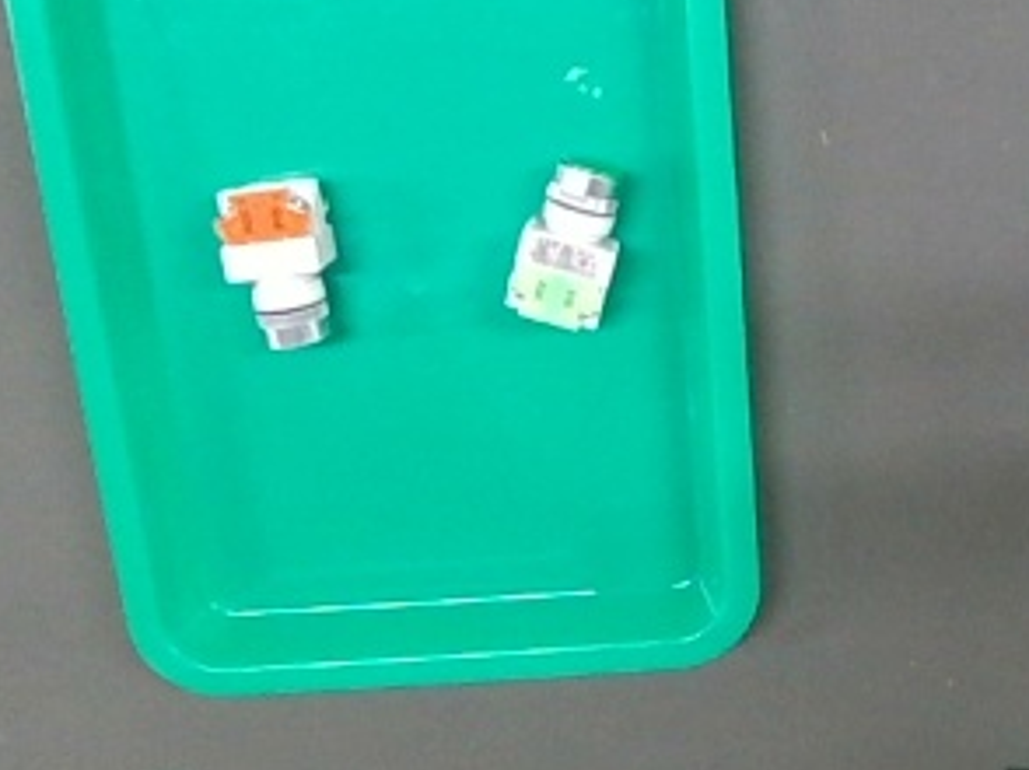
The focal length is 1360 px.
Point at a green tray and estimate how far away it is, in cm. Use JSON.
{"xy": [407, 495], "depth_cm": 57.7}
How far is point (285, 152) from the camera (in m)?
0.539
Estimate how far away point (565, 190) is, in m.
0.518
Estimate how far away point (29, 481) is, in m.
0.575
